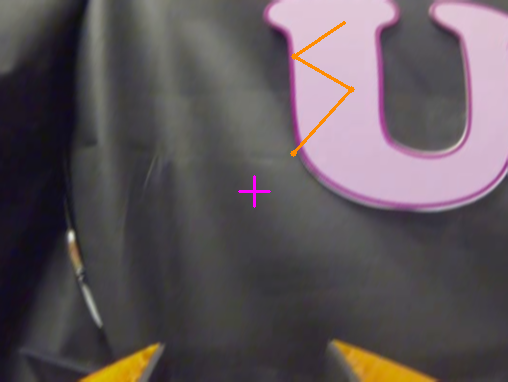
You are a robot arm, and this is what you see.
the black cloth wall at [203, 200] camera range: 38.1 centimetres.
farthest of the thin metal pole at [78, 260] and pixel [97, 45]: The thin metal pole at [78, 260].
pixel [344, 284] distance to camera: 36.0 centimetres.
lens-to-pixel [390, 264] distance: 34.5 centimetres.
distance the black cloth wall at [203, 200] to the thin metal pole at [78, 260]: 18.0 centimetres.
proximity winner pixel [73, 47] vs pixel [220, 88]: Pixel [73, 47].
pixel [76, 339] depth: 31.2 centimetres.
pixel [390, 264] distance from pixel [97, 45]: 44.7 centimetres.
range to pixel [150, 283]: 35.3 centimetres.
